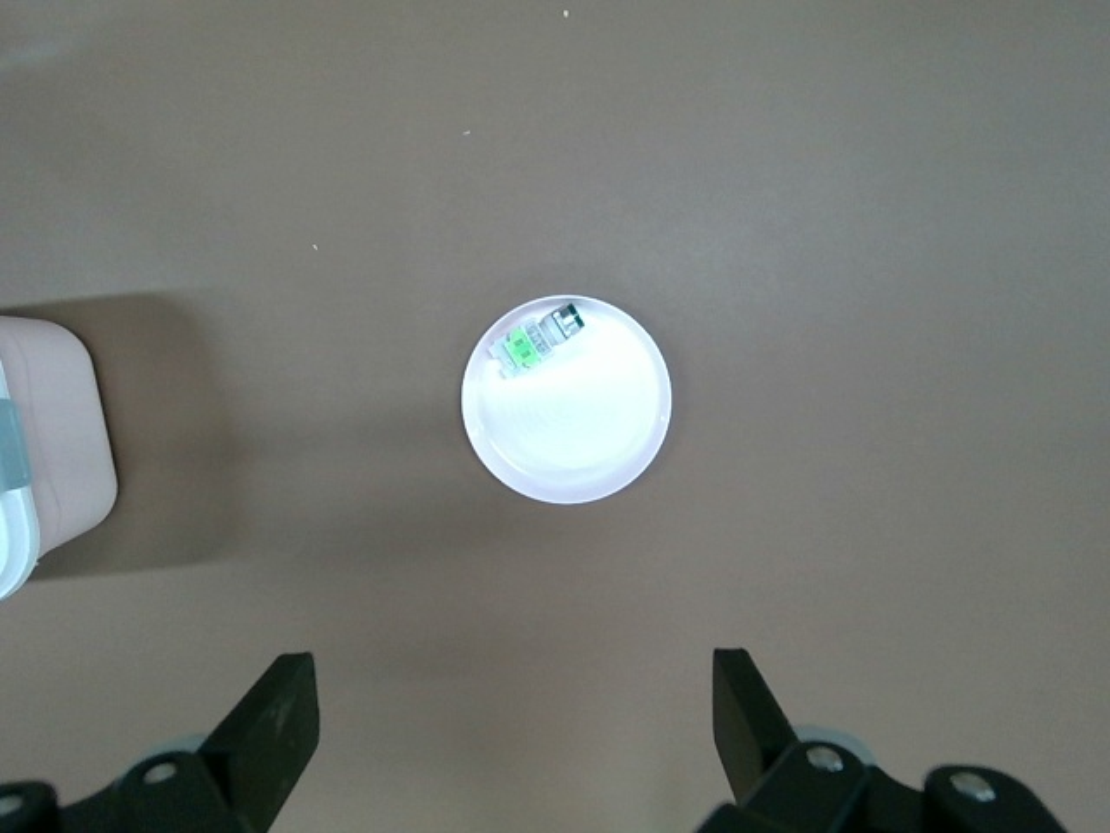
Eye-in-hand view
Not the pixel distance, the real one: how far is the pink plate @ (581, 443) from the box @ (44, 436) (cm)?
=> 43.5 cm
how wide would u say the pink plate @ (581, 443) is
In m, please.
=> 0.185 m
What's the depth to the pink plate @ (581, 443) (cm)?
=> 61.0 cm
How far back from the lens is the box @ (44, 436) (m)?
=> 0.522 m
